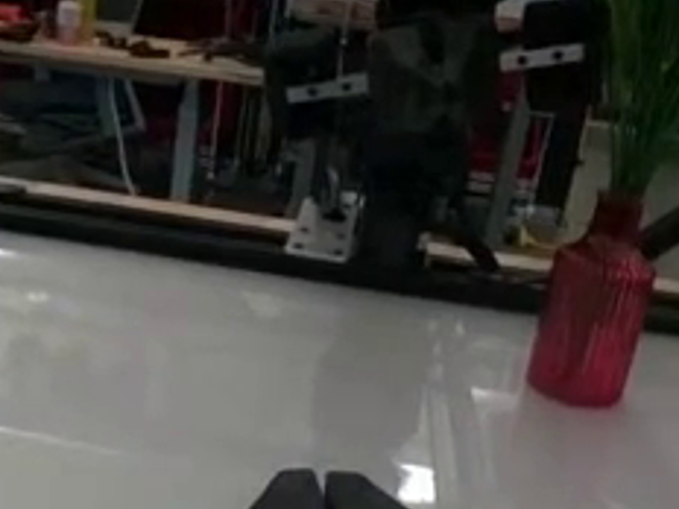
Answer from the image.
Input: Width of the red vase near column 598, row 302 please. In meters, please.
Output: Roughly 0.058 meters
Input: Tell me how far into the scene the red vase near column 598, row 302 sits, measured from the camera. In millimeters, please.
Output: Roughly 569 millimeters
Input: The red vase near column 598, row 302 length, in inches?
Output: Roughly 5.1 inches
